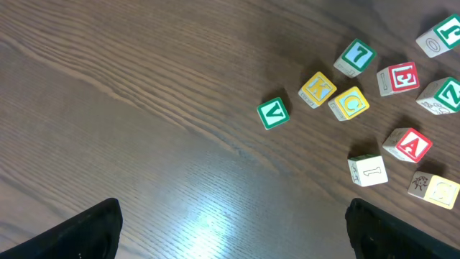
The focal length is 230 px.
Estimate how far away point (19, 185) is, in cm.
35.3
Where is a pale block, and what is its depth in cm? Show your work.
Pixel: (368, 171)
Edges: (364, 155), (371, 185)
Size in the image = √((371 − 364)² + (185 − 155)²) = 31 px
Physical size ≈ 3.4 cm
Distance from the camera = focal length × physical size / size in the image = 230 × 3.4 / 31 = 25.2 cm
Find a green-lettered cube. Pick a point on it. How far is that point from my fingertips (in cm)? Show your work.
Where the fingertips would meet: at (229, 212), depth ≈ 9.5 cm
Green-lettered cube: at (272, 111), depth ≈ 28.0 cm
Forward = object depth − fingertip depth = 28.0 − 9.5 = 18.5 cm
Right of the fingertips ≈ 4.9 cm
Down from the fingertips ≈ -5.6 cm
Distance = √(forward² + right² + down²) = √(18.5² + 4.9² + (-5.6)²) = 19.9 cm
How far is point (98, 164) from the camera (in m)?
0.338
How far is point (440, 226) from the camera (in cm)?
28.1
